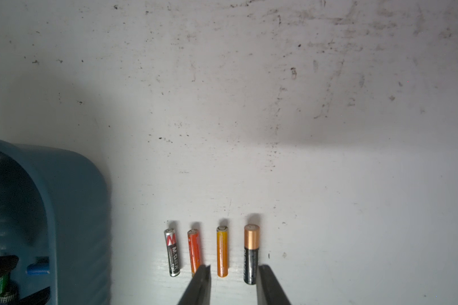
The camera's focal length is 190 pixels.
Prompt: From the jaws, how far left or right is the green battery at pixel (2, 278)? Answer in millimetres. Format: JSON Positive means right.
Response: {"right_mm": -247}

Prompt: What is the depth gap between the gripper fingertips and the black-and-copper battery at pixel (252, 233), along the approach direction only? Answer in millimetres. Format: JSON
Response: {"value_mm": 62}

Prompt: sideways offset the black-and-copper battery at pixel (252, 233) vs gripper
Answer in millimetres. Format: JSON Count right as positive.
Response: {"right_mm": 20}

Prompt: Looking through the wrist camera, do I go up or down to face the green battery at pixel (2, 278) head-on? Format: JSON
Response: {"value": "down"}

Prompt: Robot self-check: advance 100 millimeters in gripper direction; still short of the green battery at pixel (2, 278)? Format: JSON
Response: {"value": false}

